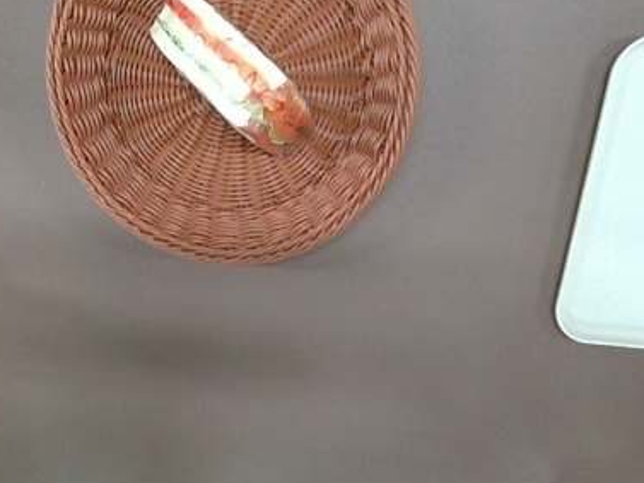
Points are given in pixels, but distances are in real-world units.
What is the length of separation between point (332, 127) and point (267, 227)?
102mm

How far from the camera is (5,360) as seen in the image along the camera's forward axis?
0.633 m

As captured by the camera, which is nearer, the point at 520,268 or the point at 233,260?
the point at 233,260

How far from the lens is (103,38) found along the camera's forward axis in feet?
1.802

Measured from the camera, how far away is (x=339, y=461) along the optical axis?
0.663m

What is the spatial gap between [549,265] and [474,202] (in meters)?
0.091

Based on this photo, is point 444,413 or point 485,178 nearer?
point 485,178

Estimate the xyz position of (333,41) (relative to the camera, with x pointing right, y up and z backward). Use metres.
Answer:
(0.008, 0.163, -0.565)

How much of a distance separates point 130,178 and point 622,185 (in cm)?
42.3

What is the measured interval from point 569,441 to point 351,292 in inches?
10.39

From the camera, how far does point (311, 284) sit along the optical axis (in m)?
0.620

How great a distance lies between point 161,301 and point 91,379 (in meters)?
0.114

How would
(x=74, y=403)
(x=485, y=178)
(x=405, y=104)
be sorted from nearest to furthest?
(x=405, y=104)
(x=485, y=178)
(x=74, y=403)

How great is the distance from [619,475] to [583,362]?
130 millimetres

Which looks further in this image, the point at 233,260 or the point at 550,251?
the point at 550,251

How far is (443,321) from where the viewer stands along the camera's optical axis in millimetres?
631

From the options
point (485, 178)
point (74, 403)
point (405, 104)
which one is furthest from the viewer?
point (74, 403)

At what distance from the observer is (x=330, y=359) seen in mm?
638

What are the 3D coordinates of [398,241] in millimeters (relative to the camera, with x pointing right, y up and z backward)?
(68, -1, -612)

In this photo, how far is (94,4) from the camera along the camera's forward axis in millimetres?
530

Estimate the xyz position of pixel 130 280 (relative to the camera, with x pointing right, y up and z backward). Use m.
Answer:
(-0.183, -0.037, -0.617)

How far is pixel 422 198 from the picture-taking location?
60.5cm

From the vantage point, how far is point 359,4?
54.8 centimetres
